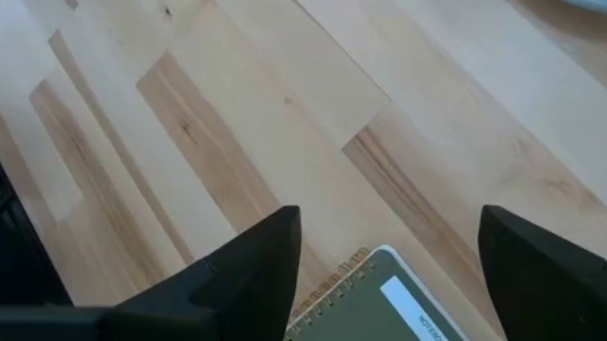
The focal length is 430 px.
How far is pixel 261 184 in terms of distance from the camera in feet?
0.94

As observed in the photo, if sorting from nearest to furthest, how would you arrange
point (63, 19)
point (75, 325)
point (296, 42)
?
point (75, 325) < point (296, 42) < point (63, 19)

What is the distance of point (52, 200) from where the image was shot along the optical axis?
0.36 metres

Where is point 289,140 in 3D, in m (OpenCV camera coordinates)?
(-0.008, -0.020, 0.279)

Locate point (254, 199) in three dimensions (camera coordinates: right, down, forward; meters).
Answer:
(-0.031, 0.019, 0.286)

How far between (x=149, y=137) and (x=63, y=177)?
8.5 centimetres

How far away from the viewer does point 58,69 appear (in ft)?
1.20

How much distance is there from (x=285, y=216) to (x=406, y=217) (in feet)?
0.52

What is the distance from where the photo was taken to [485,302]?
22.7 cm

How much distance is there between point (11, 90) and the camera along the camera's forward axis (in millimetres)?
386

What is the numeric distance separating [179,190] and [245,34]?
0.12m

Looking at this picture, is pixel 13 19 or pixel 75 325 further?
pixel 13 19

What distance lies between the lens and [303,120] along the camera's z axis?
0.28m

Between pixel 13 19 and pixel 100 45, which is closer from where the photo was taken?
pixel 100 45

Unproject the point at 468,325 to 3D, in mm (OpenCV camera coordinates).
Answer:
(91, 86, 230)

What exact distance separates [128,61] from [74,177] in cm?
9.9

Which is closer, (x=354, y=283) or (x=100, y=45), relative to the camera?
(x=354, y=283)

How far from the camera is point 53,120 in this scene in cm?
36.4

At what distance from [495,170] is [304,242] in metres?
0.12

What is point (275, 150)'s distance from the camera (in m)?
0.28

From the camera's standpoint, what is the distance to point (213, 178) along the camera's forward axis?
0.30 metres

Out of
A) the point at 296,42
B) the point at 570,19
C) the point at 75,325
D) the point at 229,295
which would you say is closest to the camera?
the point at 75,325

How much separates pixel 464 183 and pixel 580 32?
10.5cm
